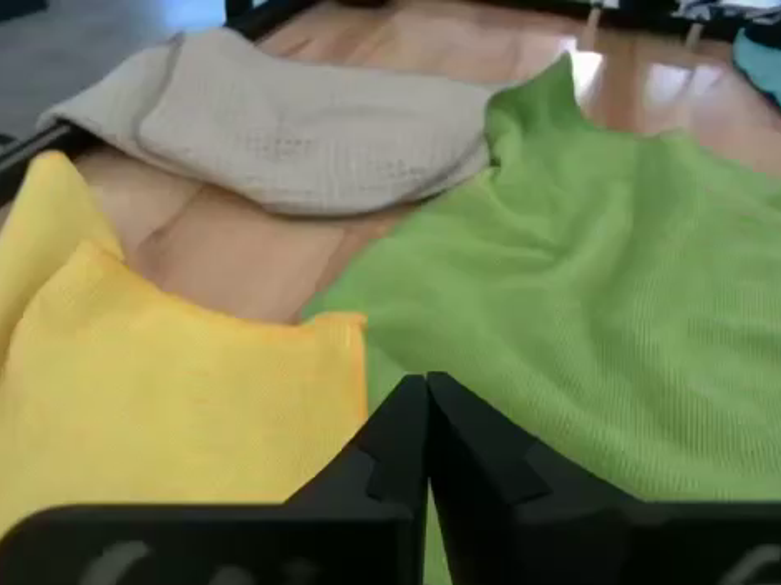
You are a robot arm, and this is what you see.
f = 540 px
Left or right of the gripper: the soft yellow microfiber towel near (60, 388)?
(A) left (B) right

(A)

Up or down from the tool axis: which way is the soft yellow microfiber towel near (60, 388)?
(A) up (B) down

(B)

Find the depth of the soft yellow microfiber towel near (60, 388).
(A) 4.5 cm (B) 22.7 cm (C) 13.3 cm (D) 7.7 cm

(B)

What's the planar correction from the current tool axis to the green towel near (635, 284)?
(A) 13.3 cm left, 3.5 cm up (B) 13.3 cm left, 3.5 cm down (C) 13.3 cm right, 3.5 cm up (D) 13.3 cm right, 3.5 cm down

(D)

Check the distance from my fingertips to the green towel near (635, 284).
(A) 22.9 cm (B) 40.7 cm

(A)

